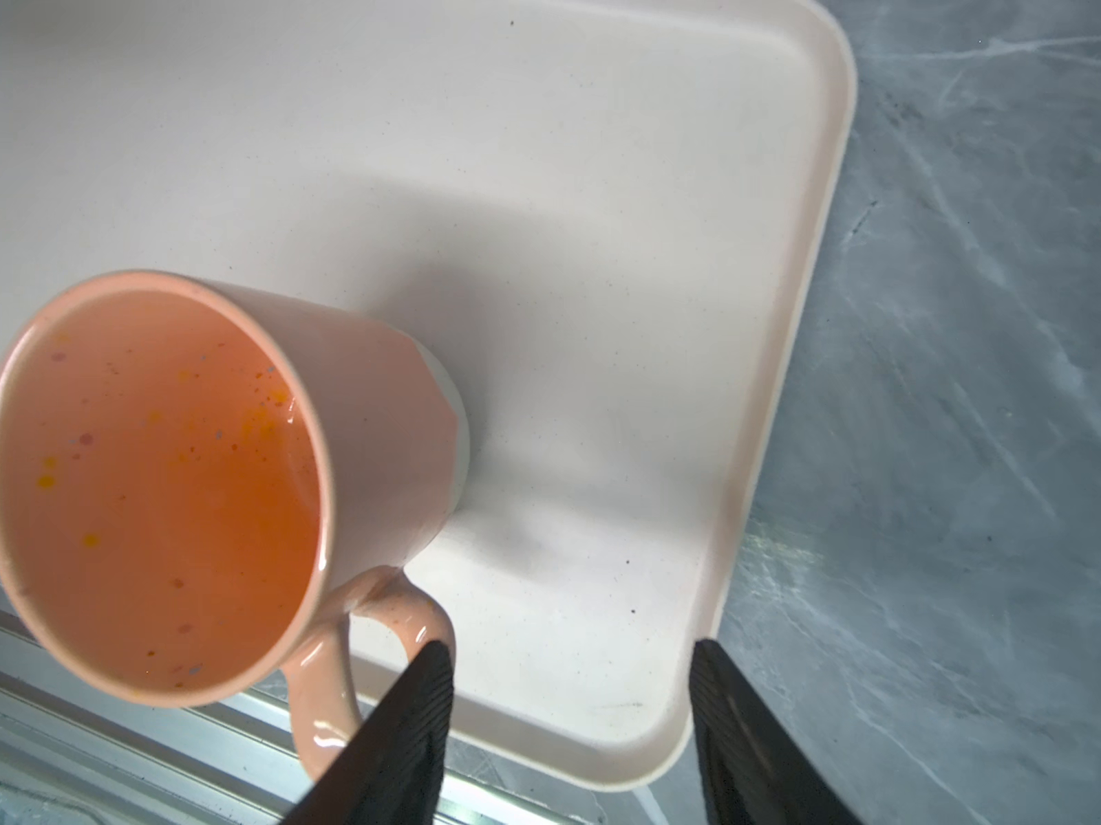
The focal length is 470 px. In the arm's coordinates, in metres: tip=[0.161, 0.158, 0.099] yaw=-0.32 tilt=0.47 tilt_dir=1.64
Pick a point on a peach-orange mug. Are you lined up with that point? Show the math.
Peach-orange mug: pixel (225, 439)
Where the gripper would land: (605, 531)
Error right in the image: about -0.127 m
Error up in the image: about 0.035 m
Image right, in the arm's axes = (cos(yaw), sin(yaw)) = (cos(-0.32), sin(-0.32)) = (0.949, -0.315)
Image up, in the arm's axes = (-sin(yaw), cos(yaw)) = (0.315, 0.949)
Move = error right * image right + error up * image up = -0.127 * (0.949, -0.315) + 0.035 * (0.315, 0.949) = (-0.109, 0.073) m
Target = tip + move = (0.161, 0.158) + (-0.109, 0.073) = (0.052, 0.231) m
Distance to move = sqrt((-0.109)^2 + 0.073^2) = 0.131 m
Lined up (within 0.02 m)? 0.131 >= 0.02, so no
